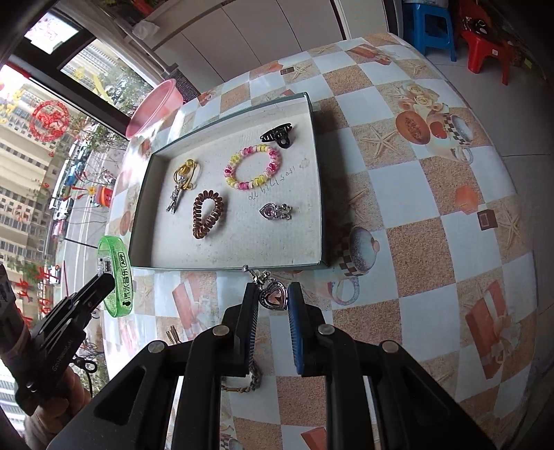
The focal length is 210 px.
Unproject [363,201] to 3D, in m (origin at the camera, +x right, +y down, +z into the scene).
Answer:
(0.092, -0.035, 0.197)

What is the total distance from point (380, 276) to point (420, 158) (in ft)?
0.44

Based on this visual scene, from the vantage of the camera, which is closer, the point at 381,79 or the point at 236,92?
the point at 381,79

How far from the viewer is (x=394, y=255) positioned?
0.17m

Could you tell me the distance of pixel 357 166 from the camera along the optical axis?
0.682 ft

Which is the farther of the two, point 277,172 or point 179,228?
point 179,228

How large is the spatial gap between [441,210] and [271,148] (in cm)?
20.6

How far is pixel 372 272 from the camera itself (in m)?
0.18

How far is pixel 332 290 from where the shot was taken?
0.19 metres

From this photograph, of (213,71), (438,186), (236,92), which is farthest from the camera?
(213,71)

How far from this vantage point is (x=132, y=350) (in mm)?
279

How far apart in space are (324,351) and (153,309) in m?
0.30

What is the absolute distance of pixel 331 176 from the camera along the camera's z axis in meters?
0.22

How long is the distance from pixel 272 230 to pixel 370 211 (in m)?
0.10

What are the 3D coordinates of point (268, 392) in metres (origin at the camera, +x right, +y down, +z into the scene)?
(-0.003, 0.168, 0.185)

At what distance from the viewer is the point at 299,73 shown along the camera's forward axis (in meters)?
0.28

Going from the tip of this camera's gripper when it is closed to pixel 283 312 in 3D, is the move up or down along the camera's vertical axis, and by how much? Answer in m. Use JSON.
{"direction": "down", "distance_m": 0.040}

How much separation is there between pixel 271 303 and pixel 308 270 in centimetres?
8.2

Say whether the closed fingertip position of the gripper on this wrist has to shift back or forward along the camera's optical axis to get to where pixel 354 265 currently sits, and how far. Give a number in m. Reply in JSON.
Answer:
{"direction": "forward", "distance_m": 0.058}

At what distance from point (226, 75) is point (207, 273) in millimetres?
1479

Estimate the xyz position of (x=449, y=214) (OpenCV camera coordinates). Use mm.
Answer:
(175, -22, 155)

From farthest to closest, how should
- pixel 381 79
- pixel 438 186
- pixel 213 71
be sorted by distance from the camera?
1. pixel 213 71
2. pixel 381 79
3. pixel 438 186

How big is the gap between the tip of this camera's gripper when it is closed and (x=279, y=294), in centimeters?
0.4

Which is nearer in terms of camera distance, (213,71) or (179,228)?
(179,228)

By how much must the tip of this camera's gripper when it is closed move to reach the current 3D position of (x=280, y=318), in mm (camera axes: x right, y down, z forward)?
(8, 46, 73)

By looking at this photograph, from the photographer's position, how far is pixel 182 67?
98.3cm

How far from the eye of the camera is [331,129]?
23.1cm
